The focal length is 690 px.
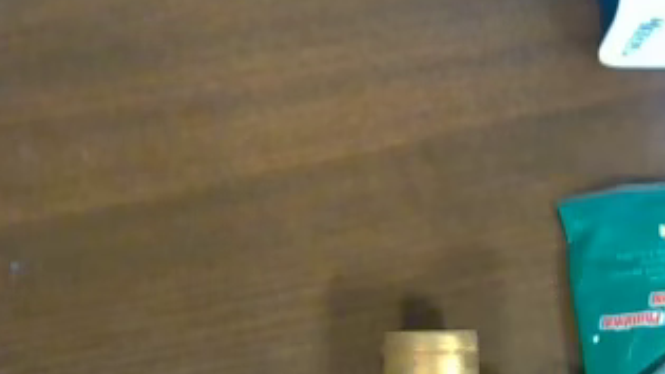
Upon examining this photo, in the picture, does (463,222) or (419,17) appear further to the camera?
(419,17)

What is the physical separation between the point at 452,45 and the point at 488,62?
23 mm

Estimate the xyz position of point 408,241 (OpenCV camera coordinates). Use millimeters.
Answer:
(43, 31, 379)

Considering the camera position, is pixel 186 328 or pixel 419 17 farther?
pixel 419 17

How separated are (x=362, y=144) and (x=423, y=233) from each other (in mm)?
61

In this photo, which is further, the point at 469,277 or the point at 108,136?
the point at 108,136

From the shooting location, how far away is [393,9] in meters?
0.41

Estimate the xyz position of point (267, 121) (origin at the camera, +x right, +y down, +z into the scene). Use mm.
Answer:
(-35, -36, 399)

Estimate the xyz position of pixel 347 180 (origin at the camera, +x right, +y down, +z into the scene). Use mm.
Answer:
(10, -3, 389)

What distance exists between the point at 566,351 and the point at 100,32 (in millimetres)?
318

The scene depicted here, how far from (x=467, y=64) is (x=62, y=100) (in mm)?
229

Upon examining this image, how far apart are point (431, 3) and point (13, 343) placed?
0.30 metres

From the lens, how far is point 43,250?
0.39 m

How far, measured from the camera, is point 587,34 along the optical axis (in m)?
0.40

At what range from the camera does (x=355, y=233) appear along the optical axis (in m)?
0.38

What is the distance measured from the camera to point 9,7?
422 mm

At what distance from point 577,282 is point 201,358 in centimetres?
20.8

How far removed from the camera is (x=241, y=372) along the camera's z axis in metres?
0.37

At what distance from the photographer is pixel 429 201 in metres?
0.38

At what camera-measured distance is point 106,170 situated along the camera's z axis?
399 millimetres

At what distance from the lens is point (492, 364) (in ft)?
1.19
